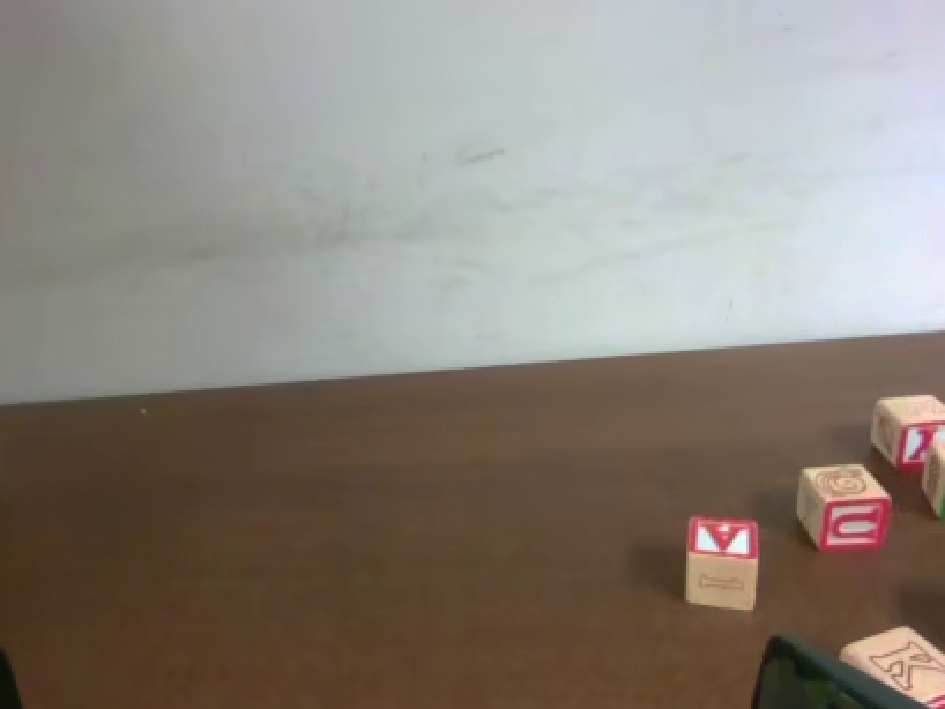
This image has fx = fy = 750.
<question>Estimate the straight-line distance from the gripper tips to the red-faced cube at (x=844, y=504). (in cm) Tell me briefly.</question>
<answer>34.6cm away.</answer>
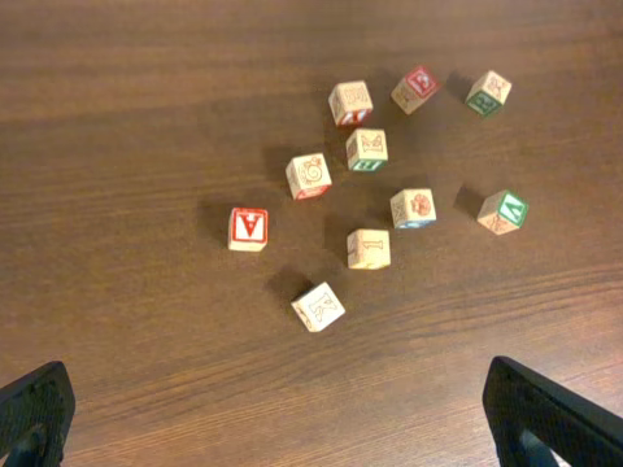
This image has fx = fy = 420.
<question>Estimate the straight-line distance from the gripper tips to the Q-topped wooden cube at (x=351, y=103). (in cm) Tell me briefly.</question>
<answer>36.1cm away.</answer>
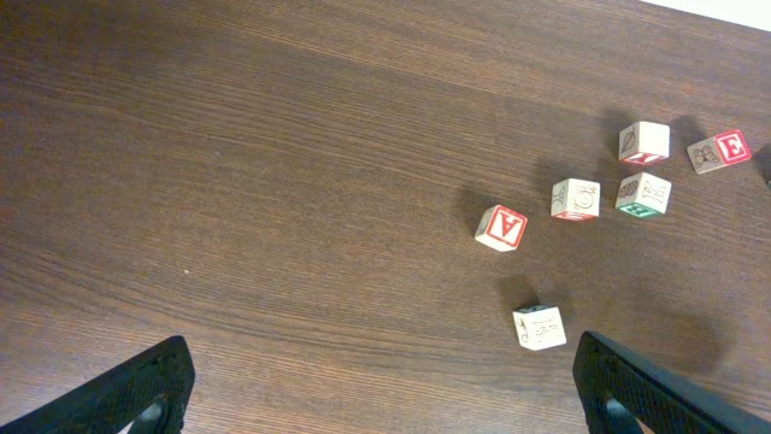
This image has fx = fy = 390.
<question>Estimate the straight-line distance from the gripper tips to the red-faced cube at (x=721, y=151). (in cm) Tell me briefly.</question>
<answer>43.3cm away.</answer>
